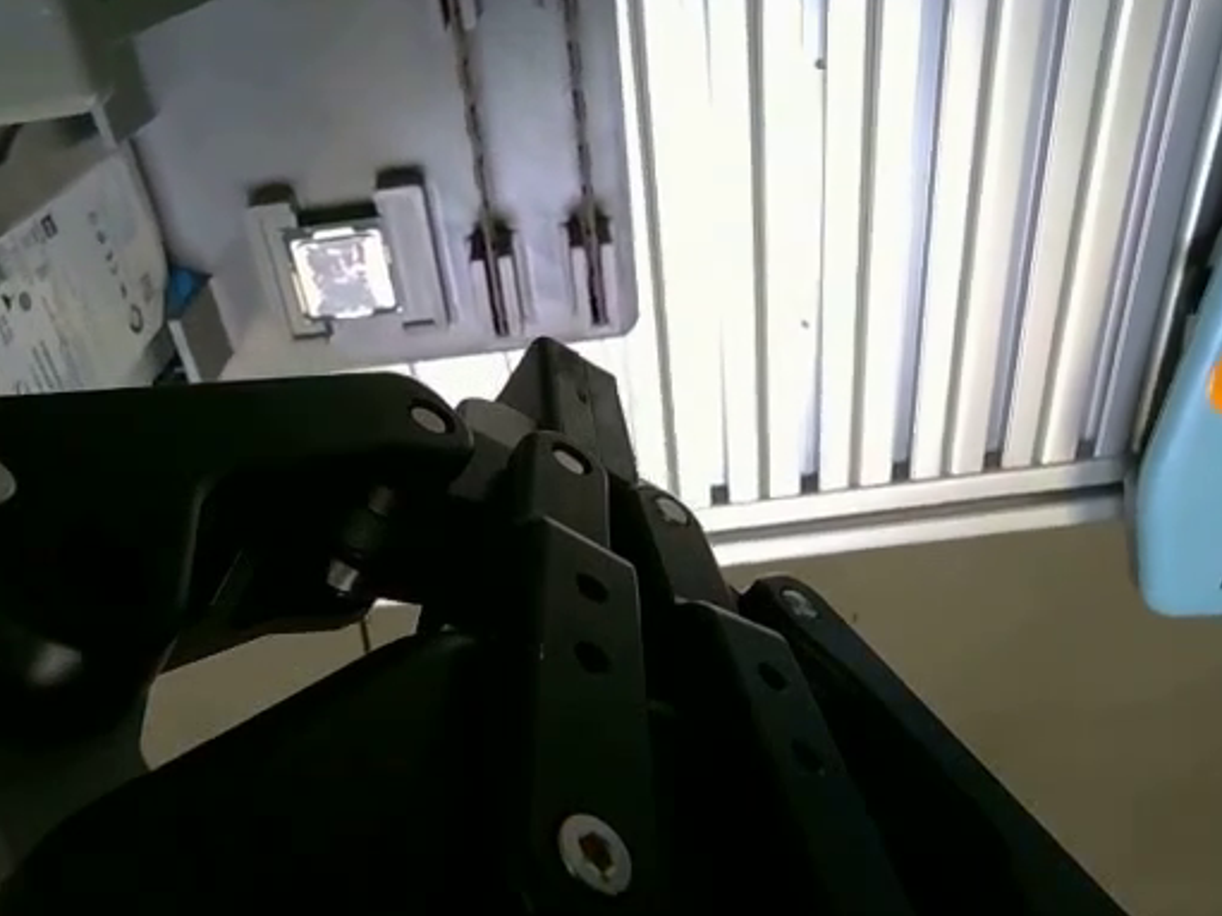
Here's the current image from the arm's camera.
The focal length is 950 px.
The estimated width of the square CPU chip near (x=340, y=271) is 3.4 centimeters.
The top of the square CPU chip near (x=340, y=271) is 1.9 centimeters above the tabletop.
